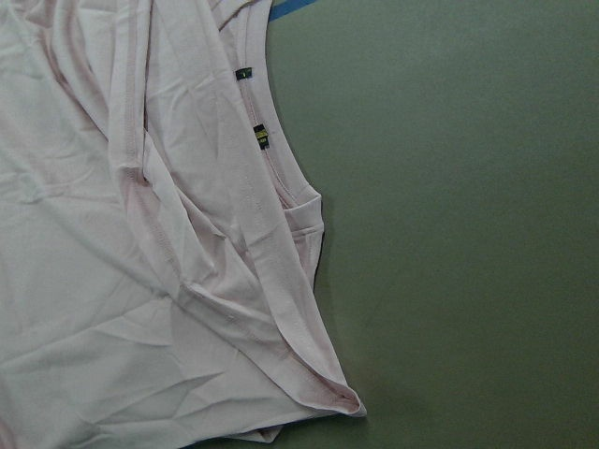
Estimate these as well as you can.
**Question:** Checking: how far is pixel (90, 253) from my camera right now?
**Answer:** 35.3 cm

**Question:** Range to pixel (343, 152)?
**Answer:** 29.8 cm

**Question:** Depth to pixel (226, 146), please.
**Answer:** 32.2 cm

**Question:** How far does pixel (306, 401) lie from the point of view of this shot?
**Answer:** 28.8 cm

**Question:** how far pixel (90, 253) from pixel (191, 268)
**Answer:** 9.5 cm

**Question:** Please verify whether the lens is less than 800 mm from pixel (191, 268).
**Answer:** Yes

